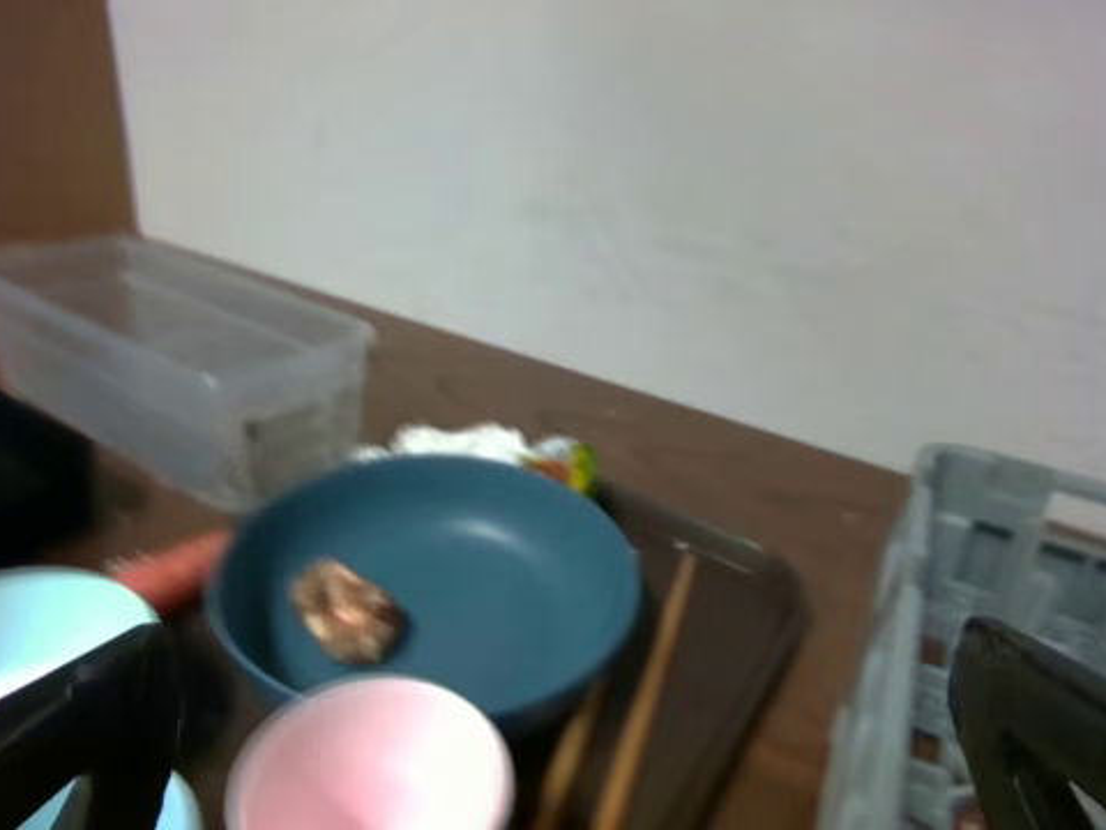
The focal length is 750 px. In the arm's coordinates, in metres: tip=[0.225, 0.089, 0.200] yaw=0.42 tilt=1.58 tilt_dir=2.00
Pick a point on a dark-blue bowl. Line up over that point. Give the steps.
Dark-blue bowl: pixel (494, 552)
Going straight down, the gripper lands: below the picture
Error right in the picture: about -0.035 m
Error up in the picture: about 0.296 m
Picture right, in the arm's axes = (cos(yaw), sin(yaw)) = (cos(0.42), sin(0.42)) = (0.913, 0.408)
Picture up, in the arm's axes = (-sin(yaw), cos(yaw)) = (-0.408, 0.913)
Move = error right * picture right + error up * picture up = -0.035 * (0.913, 0.408) + 0.296 * (-0.408, 0.913) = (-0.153, 0.256) m
Goal = tip + move = (0.225, 0.089) + (-0.153, 0.256) = (0.072, 0.345) m
Length of the move = sqrt((-0.153)^2 + 0.256^2) = 0.298 m
Already lined up (within 0.02 m)? 0.298 >= 0.02, so no
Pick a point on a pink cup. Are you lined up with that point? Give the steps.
Pink cup: pixel (381, 757)
Going straight down, the gripper lands: below the picture
Error right in the picture: about -0.051 m
Error up in the picture: about 0.094 m
Picture right, in the arm's axes = (cos(yaw), sin(yaw)) = (cos(0.42), sin(0.42)) = (0.913, 0.408)
Picture up, in the arm's axes = (-sin(yaw), cos(yaw)) = (-0.408, 0.913)
Move = error right * picture right + error up * picture up = -0.051 * (0.913, 0.408) + 0.094 * (-0.408, 0.913) = (-0.085, 0.065) m
Goal = tip + move = (0.225, 0.089) + (-0.085, 0.065) = (0.140, 0.154) m
Length of the move = sqrt((-0.085)^2 + 0.065^2) = 0.107 m
Lined up (within 0.02 m)? 0.107 >= 0.02, so no
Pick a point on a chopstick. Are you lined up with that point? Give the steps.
Chopstick: pixel (673, 612)
Going straight down, the gripper lands: below the picture
Error right in the picture: about 0.069 m
Error up in the picture: about 0.266 m
Picture right, in the arm's axes = (cos(yaw), sin(yaw)) = (cos(0.42), sin(0.42)) = (0.913, 0.408)
Picture up, in the arm's axes = (-sin(yaw), cos(yaw)) = (-0.408, 0.913)
Move = error right * picture right + error up * picture up = 0.069 * (0.913, 0.408) + 0.266 * (-0.408, 0.913) = (-0.046, 0.271) m
Goal = tip + move = (0.225, 0.089) + (-0.046, 0.271) = (0.179, 0.360) m
Length of the move = sqrt((-0.046)^2 + 0.271^2) = 0.275 m
Lined up (within 0.02 m)? 0.275 >= 0.02, so no
